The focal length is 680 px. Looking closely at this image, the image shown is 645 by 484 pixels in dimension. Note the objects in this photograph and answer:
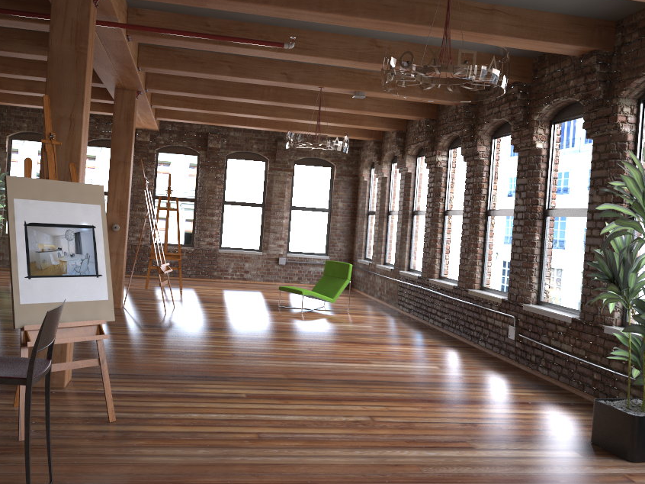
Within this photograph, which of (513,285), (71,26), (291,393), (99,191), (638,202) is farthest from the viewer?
(513,285)

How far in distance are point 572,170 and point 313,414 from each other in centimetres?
386

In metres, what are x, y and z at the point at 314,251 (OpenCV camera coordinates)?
(-0.18, 0.21, 15.12)

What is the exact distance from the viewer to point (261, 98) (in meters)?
9.79

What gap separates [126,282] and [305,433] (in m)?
9.18

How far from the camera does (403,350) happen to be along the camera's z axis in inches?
313

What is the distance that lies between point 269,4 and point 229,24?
1.50m

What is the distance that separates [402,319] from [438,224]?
159 centimetres

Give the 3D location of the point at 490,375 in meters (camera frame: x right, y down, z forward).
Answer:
(1.69, 1.35, 6.83)

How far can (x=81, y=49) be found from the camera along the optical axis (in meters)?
5.13

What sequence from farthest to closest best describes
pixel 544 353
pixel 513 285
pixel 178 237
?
pixel 178 237 > pixel 513 285 > pixel 544 353

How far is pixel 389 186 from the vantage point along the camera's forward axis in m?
13.1

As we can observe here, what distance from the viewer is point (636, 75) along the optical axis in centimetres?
569

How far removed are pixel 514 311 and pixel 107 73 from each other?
5.69 meters

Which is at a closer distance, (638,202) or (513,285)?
(638,202)

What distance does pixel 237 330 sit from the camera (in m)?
8.41

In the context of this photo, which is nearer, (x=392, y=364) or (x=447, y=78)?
(x=447, y=78)

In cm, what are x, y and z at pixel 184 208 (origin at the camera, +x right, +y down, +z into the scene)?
(-298, -73, 1453)

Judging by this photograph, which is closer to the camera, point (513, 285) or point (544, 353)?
point (544, 353)

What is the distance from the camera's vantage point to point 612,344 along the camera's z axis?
19.2 feet

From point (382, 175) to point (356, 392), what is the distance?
312 inches

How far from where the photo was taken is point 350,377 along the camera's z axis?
6305mm

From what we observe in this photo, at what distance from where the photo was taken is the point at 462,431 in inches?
191
